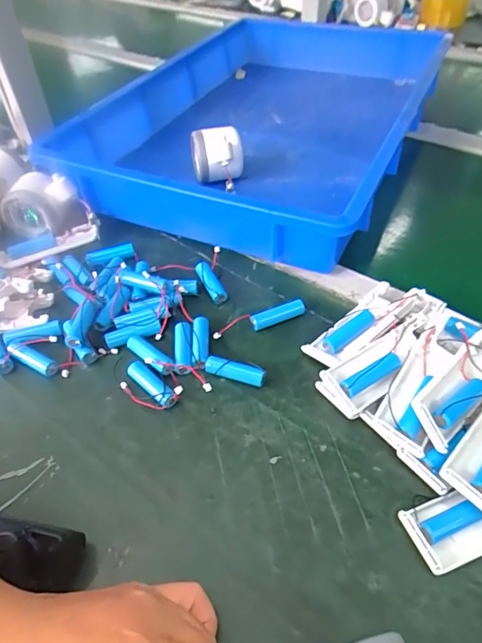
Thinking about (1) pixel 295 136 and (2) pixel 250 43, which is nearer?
(1) pixel 295 136

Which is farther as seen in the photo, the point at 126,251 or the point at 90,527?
the point at 126,251

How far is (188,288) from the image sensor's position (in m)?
0.429

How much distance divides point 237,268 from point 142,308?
0.107 meters

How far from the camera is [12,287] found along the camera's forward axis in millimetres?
421

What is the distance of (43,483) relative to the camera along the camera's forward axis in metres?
0.312

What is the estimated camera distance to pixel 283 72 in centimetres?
77.3

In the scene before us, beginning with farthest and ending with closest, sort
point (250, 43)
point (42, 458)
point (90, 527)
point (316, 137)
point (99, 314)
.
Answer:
point (250, 43)
point (316, 137)
point (99, 314)
point (42, 458)
point (90, 527)

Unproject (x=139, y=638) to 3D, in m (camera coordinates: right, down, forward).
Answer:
(-0.043, 0.133, 0.183)

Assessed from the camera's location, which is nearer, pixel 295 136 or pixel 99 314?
pixel 99 314

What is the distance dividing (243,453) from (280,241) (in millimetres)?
200

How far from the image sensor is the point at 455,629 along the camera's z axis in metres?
0.245

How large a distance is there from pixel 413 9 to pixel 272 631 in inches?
48.25

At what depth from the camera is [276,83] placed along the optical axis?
2.496 ft

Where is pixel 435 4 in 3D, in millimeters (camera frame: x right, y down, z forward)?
(403, -655, 958)

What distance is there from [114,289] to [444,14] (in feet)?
3.204

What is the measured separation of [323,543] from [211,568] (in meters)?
0.073

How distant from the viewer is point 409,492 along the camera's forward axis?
11.75 inches

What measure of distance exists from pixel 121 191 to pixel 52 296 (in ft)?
0.428

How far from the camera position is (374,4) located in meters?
0.952

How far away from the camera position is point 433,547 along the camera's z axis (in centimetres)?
26.8

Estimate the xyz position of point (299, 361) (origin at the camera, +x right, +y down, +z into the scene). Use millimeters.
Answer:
(50, 34, 380)

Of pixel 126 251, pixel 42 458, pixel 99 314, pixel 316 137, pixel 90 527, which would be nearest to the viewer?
pixel 90 527
